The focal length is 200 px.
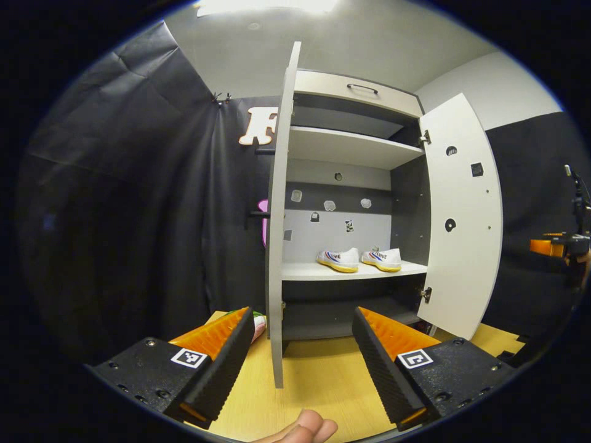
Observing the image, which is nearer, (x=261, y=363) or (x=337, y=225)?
(x=261, y=363)

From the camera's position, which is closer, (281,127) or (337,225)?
(281,127)

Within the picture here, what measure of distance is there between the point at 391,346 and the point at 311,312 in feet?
1.746

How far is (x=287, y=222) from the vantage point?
2.389ft

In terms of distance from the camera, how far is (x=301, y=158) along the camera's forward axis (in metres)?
0.741

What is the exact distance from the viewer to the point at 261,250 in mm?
928

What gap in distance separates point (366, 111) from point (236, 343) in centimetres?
78.0

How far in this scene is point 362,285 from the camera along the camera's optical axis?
695 millimetres

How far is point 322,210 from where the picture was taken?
73.8cm

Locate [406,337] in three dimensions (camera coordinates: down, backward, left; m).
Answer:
(0.080, -0.085, -0.066)

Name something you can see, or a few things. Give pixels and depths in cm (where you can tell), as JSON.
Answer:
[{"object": "shelf", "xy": [329, 274], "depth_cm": 47.0}, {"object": "desk", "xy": [317, 384]}]

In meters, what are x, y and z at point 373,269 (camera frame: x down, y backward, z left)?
(0.158, -0.526, -0.228)

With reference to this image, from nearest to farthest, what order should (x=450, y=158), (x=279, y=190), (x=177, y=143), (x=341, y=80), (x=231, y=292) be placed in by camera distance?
1. (x=279, y=190)
2. (x=450, y=158)
3. (x=341, y=80)
4. (x=177, y=143)
5. (x=231, y=292)

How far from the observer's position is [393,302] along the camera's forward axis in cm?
59.5

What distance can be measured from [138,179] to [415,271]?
0.913 metres

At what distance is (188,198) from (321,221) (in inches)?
23.93

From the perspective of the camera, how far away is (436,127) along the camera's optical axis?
43.8 cm

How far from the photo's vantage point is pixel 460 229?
36.8 cm
